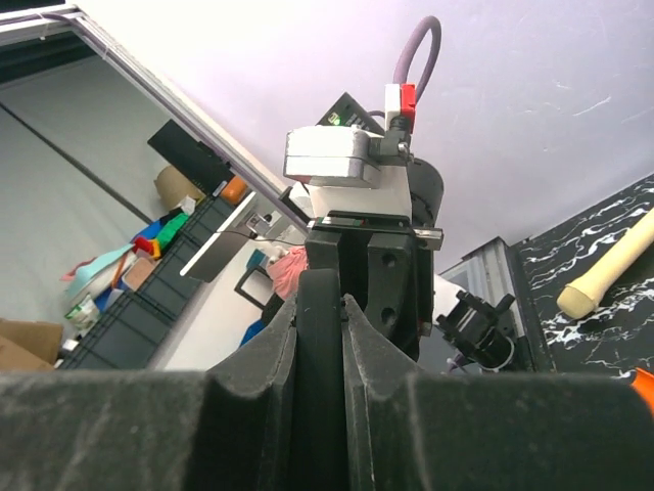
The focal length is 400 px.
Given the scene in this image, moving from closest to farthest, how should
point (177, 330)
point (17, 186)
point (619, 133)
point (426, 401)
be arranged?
point (426, 401) < point (619, 133) < point (177, 330) < point (17, 186)

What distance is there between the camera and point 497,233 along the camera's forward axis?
86.1 centimetres

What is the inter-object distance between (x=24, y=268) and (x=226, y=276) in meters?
1.225

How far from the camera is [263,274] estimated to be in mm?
2193

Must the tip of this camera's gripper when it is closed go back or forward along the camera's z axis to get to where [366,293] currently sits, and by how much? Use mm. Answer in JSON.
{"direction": "forward", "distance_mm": 95}

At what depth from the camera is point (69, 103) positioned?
124.59 inches

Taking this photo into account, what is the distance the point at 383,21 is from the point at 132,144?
10.563 feet

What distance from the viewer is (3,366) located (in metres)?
1.783

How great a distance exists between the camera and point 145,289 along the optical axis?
7.896 feet

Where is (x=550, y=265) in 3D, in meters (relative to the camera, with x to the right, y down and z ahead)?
(0.398, 0.028, 0.711)

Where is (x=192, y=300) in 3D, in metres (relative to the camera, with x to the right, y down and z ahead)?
(-0.888, 0.333, 2.634)

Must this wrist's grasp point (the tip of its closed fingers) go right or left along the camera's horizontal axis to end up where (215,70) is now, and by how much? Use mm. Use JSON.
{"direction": "left", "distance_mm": 217}

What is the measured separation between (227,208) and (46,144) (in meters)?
1.355

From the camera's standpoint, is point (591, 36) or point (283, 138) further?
point (283, 138)

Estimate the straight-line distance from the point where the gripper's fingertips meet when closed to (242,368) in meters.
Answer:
0.072

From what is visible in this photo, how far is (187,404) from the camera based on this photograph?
33 mm

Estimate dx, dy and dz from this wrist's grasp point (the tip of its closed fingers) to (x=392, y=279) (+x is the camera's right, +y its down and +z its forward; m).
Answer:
(0.037, -0.003, 0.068)

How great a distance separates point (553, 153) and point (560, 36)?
0.201 meters

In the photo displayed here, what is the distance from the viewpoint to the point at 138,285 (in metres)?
2.383

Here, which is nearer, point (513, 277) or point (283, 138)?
point (513, 277)

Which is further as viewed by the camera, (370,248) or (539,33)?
(539,33)

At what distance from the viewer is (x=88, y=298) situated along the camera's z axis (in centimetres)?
223.8

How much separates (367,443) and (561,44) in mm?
774

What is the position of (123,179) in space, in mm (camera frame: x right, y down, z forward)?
(-1605, -550, 3127)

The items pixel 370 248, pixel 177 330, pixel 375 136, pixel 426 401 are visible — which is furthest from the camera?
pixel 177 330

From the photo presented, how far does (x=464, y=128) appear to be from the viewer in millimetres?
746

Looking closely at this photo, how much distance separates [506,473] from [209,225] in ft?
10.241
